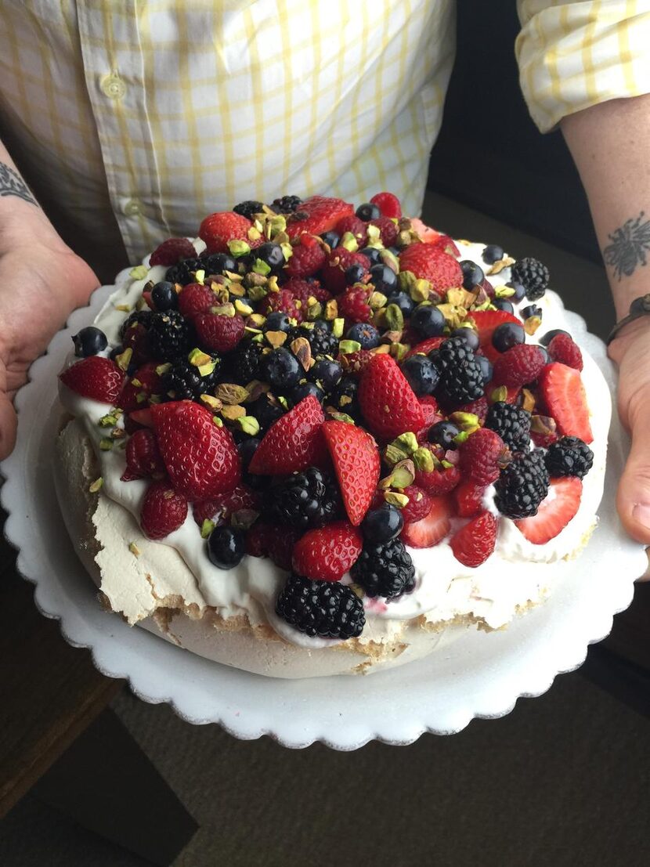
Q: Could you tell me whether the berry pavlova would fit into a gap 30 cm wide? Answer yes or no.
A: Yes.
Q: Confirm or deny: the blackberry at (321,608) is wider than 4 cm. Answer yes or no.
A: No.
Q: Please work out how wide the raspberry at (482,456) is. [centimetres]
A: 2.1 cm.
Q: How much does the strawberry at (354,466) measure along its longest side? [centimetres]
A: 3.6 cm.
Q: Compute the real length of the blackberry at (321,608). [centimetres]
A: 3.2 cm.
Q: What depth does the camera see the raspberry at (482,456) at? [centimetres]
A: 46.5 cm.
